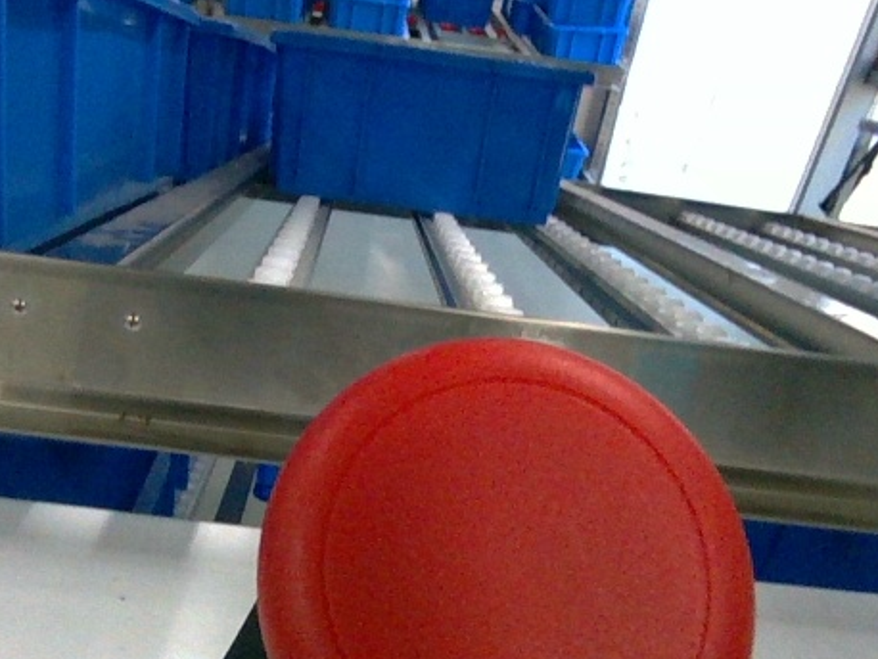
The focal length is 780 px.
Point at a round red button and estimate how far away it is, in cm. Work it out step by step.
Pixel: (508, 573)
Edge pixels: (257, 575), (752, 575)
Apparent span = 752 - 257 = 495 px
True span ≈ 4.1 cm
Distance = focal length × true span / apparent span = 780 × 4.1 / 495 = 6.5 cm
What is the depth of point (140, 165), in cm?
66.3
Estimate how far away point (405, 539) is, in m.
0.062
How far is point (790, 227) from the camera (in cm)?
130.9
